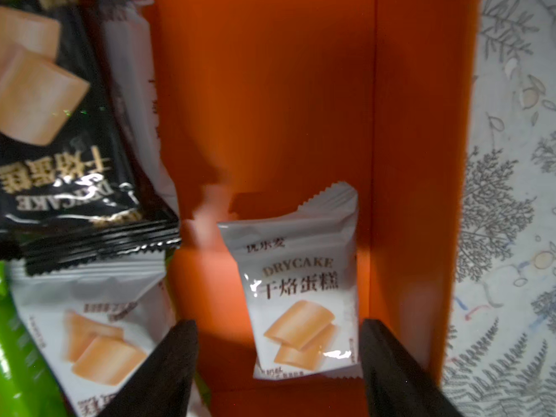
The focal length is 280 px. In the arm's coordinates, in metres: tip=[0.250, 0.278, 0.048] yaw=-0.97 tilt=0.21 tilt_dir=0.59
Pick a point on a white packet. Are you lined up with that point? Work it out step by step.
White packet: pixel (298, 293)
Where the gripper would land: (280, 305)
Error right in the picture ≈ 0.007 m
Error up in the picture ≈ 0.005 m
Picture right, in the arm's axes = (cos(yaw), sin(yaw)) = (cos(-0.97), sin(-0.97)) = (0.565, -0.825)
Picture up, in the arm's axes = (-sin(yaw), cos(yaw)) = (0.825, 0.565)
Move = error right × picture right + error up × picture up = 0.007 × (0.565, -0.825) + 0.005 × (0.825, 0.565) = (0.008, -0.003) m
New position = tip + move = (0.250, 0.278) + (0.008, -0.003) = (0.258, 0.275) m
Length of the move = √(0.008² + (-0.003)²) = 0.009 m
Lined up (within 0.02 m)? 0.009 < 0.02, so yes
